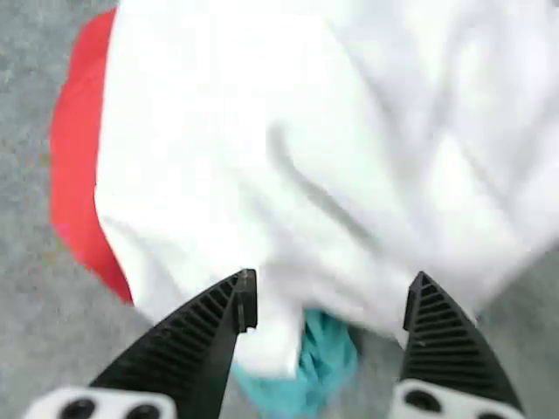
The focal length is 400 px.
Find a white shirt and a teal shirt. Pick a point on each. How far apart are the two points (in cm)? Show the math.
White shirt: at (332, 148), depth ~ 18.1 cm
Teal shirt: at (319, 367), depth ~ 17.0 cm
Gap in the image plane ~ 9.5 cm
Depth gap = 18.1 - 17.0 = 1.1 cm
Total distance = sqrt(gap in the image plane**2 + depth gap**2) = sqrt(9.5**2 + 1.1**2) = 9.6 cm
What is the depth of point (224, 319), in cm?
10.4
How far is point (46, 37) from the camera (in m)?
0.21
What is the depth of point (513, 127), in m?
0.18
